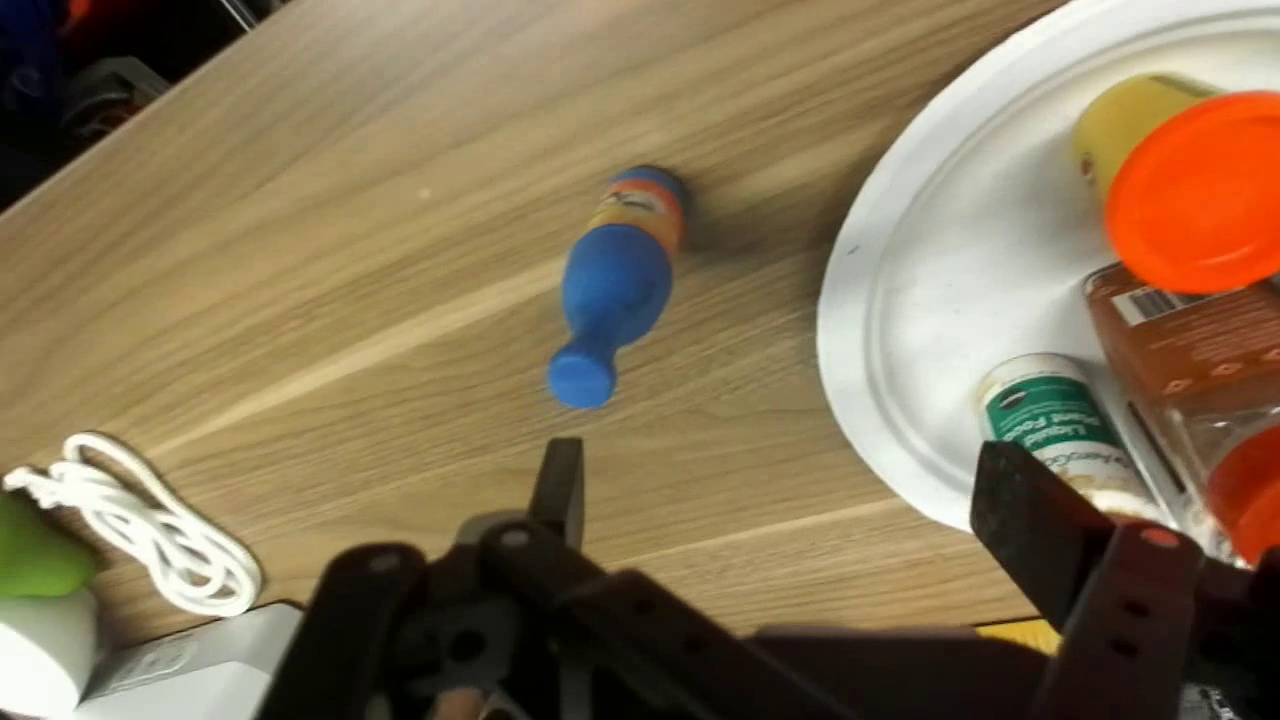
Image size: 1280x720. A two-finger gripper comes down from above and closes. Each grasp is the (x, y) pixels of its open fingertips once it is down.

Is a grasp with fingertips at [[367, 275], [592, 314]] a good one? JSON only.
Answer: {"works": false, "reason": "finger_hits_object"}

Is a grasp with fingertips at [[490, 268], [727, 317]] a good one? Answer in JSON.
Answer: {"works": true}

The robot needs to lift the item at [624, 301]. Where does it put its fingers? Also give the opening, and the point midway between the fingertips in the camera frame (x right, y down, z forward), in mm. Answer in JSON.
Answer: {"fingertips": [[545, 285], [671, 327]], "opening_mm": 36, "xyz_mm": [-10, -16, 202]}

